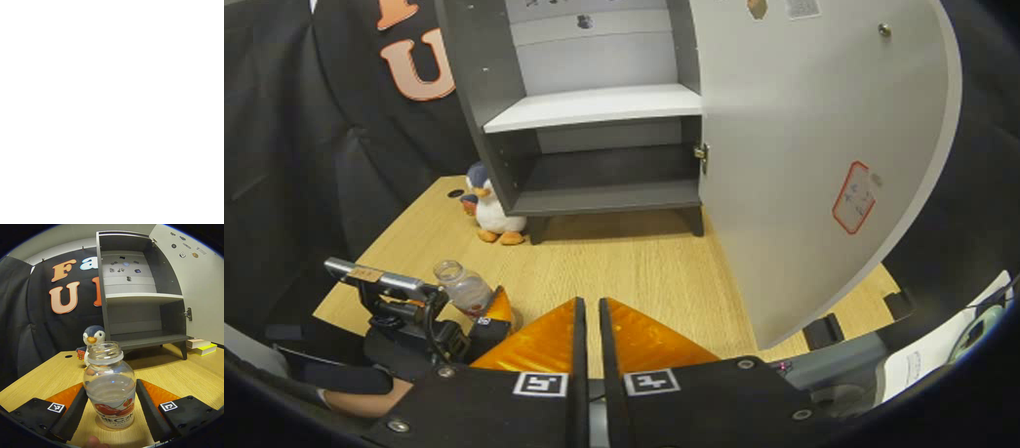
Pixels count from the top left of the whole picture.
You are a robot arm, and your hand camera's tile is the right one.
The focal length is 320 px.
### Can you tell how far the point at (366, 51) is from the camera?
48.2 cm

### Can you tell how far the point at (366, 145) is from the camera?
63.7 cm

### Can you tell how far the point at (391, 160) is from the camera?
69.5 cm

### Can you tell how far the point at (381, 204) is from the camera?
76.2 cm

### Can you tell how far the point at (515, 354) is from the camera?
9.4 cm

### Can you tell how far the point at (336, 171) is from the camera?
63.6 cm

